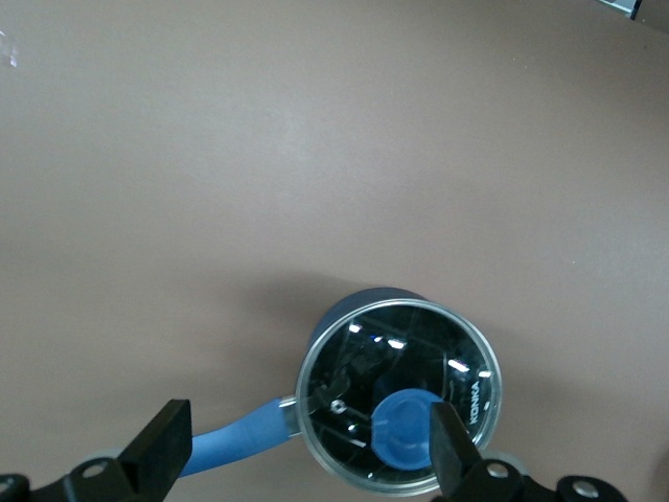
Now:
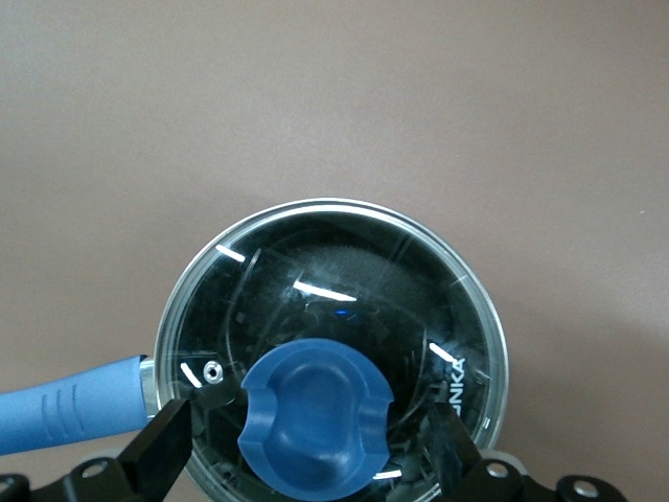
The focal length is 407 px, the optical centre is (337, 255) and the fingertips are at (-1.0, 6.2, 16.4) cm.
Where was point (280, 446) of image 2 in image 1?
[392, 443]
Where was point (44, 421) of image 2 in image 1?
[236, 446]
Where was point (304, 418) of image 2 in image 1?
[403, 428]
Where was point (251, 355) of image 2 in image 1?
[355, 391]
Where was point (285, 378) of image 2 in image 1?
[392, 409]
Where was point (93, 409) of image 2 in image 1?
[261, 434]
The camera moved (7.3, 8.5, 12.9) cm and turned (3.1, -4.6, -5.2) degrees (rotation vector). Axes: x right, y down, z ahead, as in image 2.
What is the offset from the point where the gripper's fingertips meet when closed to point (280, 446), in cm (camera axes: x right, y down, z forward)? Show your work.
Match in image 1: (392, 443)
Lens distortion: small
Corrected for the turn = (392, 443) rotated by (-3.1, 4.6, 5.2) degrees = (409, 479)
Disparity in x = 409 - 280 = 129 px
Pixels from centre = 409 - 337 = 72 px
Depth = (focal length · move right - pixels from centre · move ahead) / disparity = (407 · 7.3 - 72 · 12.9) / 129 = (2971.1 - 928.8) / 129 = 2042.3 / 129 = 15.8 cm
Right of the camera = (x - centre x) · depth / focal length = (280 - 337) · 15.8 / 407 = -2.2 cm
Down from the camera = (y - centre y) · depth / focal length = (446 - 255) · 15.8 / 407 = 7.4 cm
Offset = (right, down, depth) - fingertips = (-2.2, 7.4, 15.8) - (-1.0, 6.2, 16.4) = (-1.2, 1.2, -0.6) cm
Between the fingers? maybe
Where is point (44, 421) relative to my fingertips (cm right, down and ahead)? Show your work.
Match in image 1: (236, 446)
Lens distortion: small
Corrected for the turn = (236, 446) rotated by (-3.1, 4.6, 5.2) degrees = (250, 461)
Disparity in x = 250 - 44 = 206 px
Pixels from centre = 250 - 337 = -87 px
Depth = (focal length · move right - pixels from centre · move ahead) / disparity = (407 · 7.3 - (-87) · 12.9) / 206 = (2971.1 - (-1122.3)) / 206 = 4093.4 / 206 = 19.9 cm
Right of the camera ≈ -14.5 cm
Down from the camera ≈ 8.2 cm
Offset = (right, down, depth) - fingertips = (-14.5, 8.2, 19.9) - (-1.0, 6.2, 16.4) = (-13.5, 2.0, 3.5) cm
Between the fingers? no
